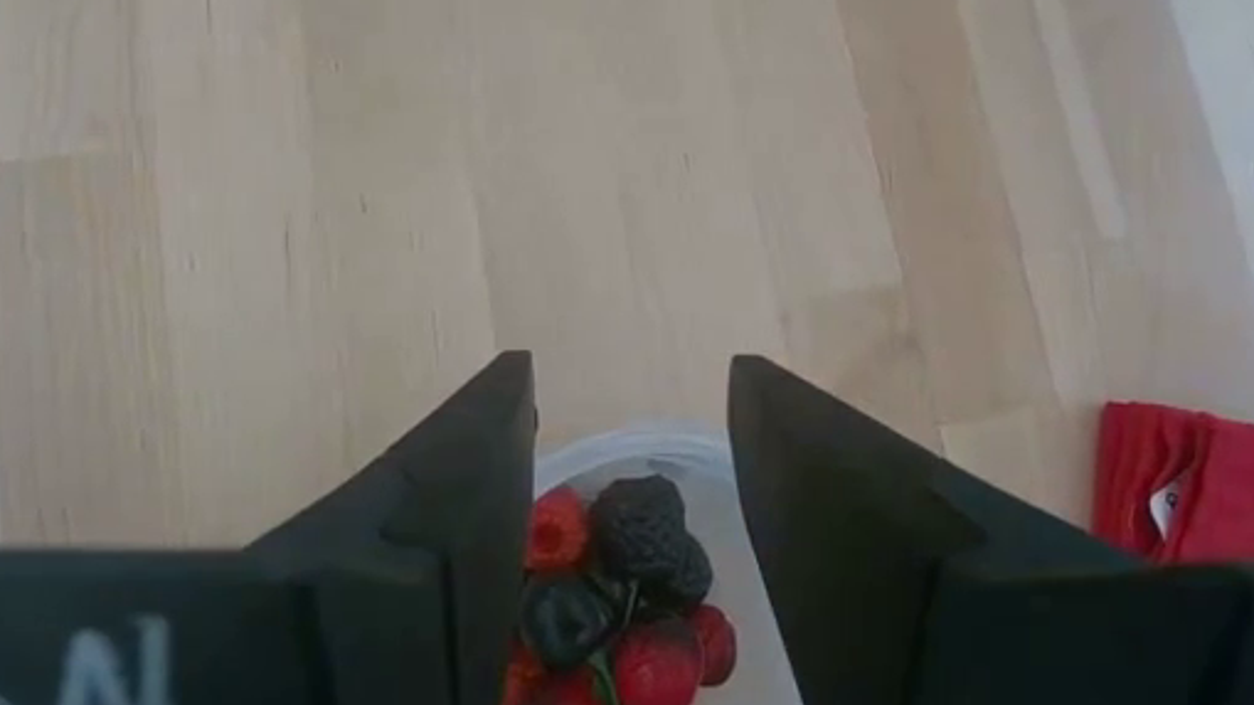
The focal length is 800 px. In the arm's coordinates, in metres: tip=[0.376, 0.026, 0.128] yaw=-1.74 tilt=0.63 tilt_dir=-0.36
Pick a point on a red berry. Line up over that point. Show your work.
Red berry: at (560, 526)
Going straight down, the gripper lands at: (532, 453)
Offset right in the picture: about 0.004 m
Offset up in the picture: about -0.020 m
Picture right, in the arm's axes = (cos(yaw), sin(yaw)) = (cos(-1.74), sin(-1.74)) = (-0.168, -0.986)
Picture up, in the arm's axes = (-sin(yaw), cos(yaw)) = (0.986, -0.168)
Move = offset right * picture right + offset up * picture up = 0.004 * (-0.168, -0.986) + (-0.020) * (0.986, -0.168) = (-0.020, -0.001) m
New position = tip + move = (0.376, 0.026) + (-0.020, -0.001) = (0.356, 0.025) m
Distance to move = sqrt((-0.020)^2 + (-0.001)^2) = 0.02002 m
Lined up already (within 0.02 m)? 0.02002 >= 0.02, so no
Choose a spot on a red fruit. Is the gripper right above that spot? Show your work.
Red fruit: at (659, 654)
Going straight down, the gripper lands at: (532, 453)
Offset right in the picture: about 0.028 m
Offset up in the picture: about -0.049 m
Picture right, in the arm's axes = (cos(yaw), sin(yaw)) = (cos(-1.74), sin(-1.74)) = (-0.168, -0.986)
Picture up, in the arm's axes = (-sin(yaw), cos(yaw)) = (0.986, -0.168)
Move = offset right * picture right + offset up * picture up = 0.028 * (-0.168, -0.986) + (-0.049) * (0.986, -0.168) = (-0.053, -0.019) m
New position = tip + move = (0.376, 0.026) + (-0.053, -0.019) = (0.323, 0.007) m
Distance to move = sqrt((-0.053)^2 + (-0.019)^2) = 0.056 m
Lined up (within 0.02 m)? 0.056 >= 0.02, so no
